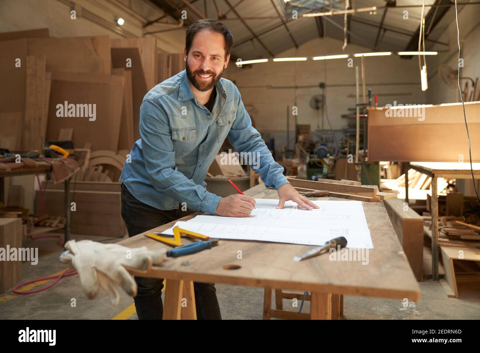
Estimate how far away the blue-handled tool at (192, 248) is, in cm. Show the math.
Opposite edges: (166, 255), (218, 240)
Real size across the line of sight ≈ 14.2 cm
Size in pixels = sqrt((218 - 166)^2 + (255 - 240)^2) = 54 px
Focal length ≈ 380 px
Depth = focal length * real size / size in pixels = 380 * 14.2 / 54 = 99.9 cm
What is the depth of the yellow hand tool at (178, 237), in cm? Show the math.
Opposite edges: (144, 234), (209, 239)
Real size across the line of sight ≈ 19.3 cm
Size in pixels = sqrt((209 - 144)^2 + (239 - 234)^2) = 65 px
Depth = focal length * real size / size in pixels = 380 * 19.3 / 65 = 112.8 cm
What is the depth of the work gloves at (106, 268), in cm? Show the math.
Opposite edges: (64, 246), (165, 258)
Real size across the line of sight ≈ 23.2 cm
Size in pixels = sqrt((165 - 64)^2 + (258 - 246)^2) = 102 px
Depth = focal length * real size / size in pixels = 380 * 23.2 / 102 = 86.4 cm
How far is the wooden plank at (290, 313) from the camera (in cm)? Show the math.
Opposite edges: (270, 313), (310, 317)
Real size across the line of sight ≈ 24.2 cm
Size in pixels = sqrt((310 - 270)^2 + (317 - 313)^2) = 40 px
Depth = focal length * real size / size in pixels = 380 * 24.2 / 40 = 229.9 cm
